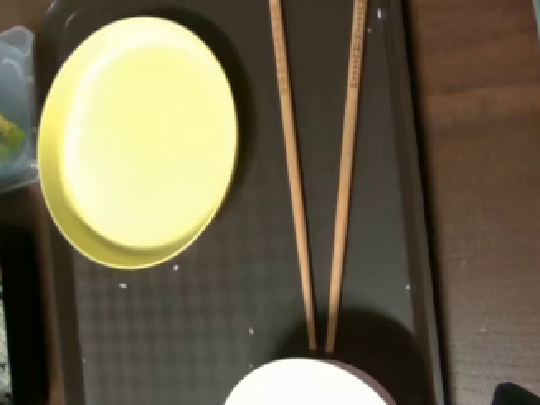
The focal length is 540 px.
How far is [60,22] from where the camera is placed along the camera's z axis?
44.8 cm

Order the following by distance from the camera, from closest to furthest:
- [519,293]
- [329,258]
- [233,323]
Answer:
[519,293], [329,258], [233,323]

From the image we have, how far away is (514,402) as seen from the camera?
8.9 centimetres

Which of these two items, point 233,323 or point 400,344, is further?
point 233,323

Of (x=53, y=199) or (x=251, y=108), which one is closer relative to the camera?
(x=251, y=108)

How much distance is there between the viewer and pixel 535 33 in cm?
30.7

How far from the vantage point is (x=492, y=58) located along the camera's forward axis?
0.315 metres

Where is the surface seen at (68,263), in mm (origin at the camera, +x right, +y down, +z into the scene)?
(-170, 51, 438)

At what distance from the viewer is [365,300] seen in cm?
33.4

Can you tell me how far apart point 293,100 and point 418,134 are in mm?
84

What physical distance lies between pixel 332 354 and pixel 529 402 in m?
0.262

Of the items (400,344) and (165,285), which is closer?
(400,344)

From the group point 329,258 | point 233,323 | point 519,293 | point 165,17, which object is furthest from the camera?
point 165,17

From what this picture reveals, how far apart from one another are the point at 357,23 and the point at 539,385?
9.23 inches

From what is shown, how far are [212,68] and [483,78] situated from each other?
17.2 cm

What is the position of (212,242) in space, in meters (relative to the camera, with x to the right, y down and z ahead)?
(-0.042, 0.029, 0.381)

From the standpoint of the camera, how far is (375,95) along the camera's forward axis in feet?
1.109

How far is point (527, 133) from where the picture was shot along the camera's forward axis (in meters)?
0.306

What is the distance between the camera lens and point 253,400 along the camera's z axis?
33.2 centimetres

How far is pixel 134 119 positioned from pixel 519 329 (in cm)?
29.8

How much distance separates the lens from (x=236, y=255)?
37.3 cm

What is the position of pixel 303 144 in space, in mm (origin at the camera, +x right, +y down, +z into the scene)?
(21, -37, 356)

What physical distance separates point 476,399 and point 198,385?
18.6cm
